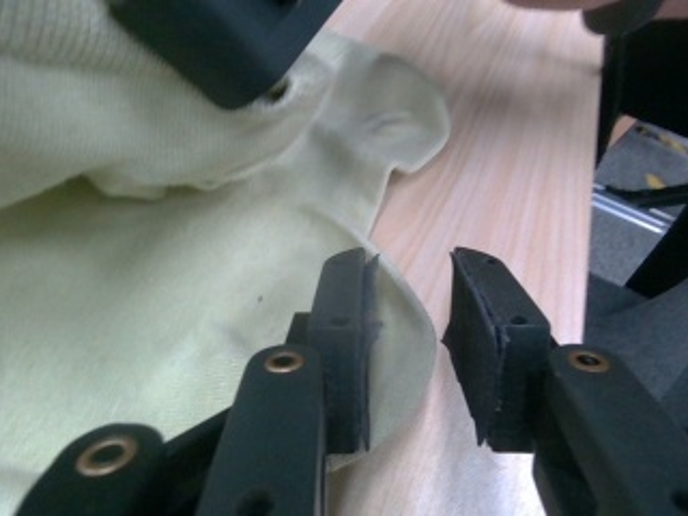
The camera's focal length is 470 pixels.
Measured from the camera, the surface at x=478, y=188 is 0.160 m away.
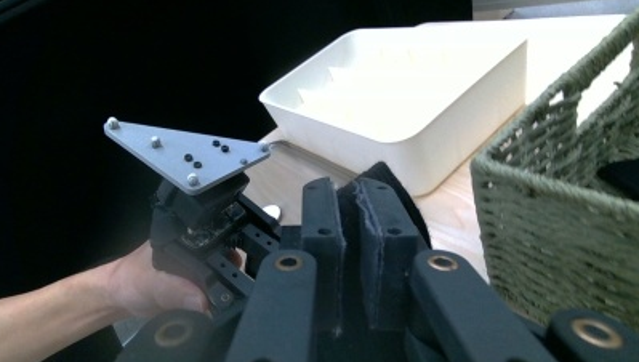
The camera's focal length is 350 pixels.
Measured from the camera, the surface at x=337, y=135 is 0.359 m away.
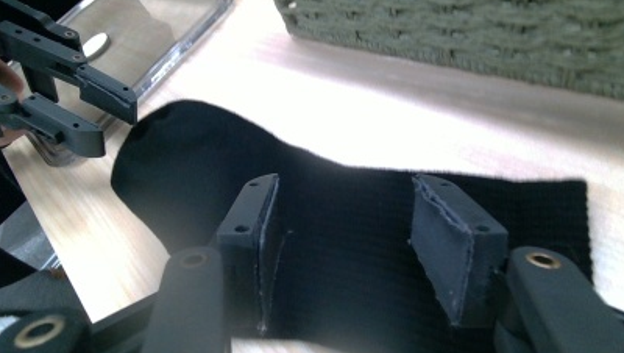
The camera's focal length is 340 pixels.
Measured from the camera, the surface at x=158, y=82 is 0.269 m away.
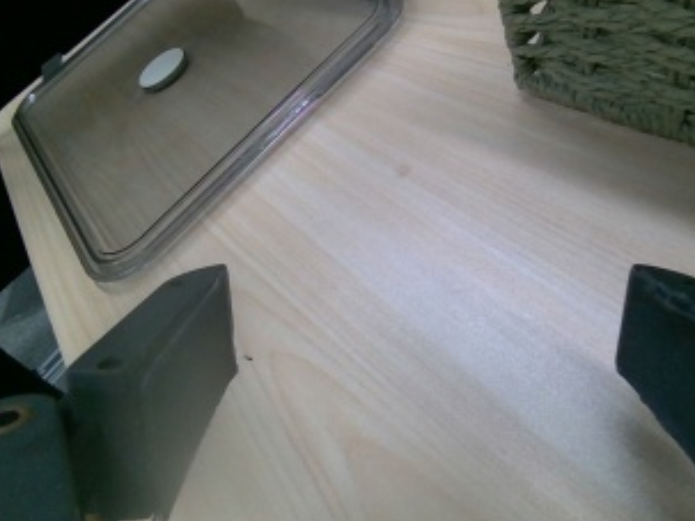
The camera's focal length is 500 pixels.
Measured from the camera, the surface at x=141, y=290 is 0.221 m away.
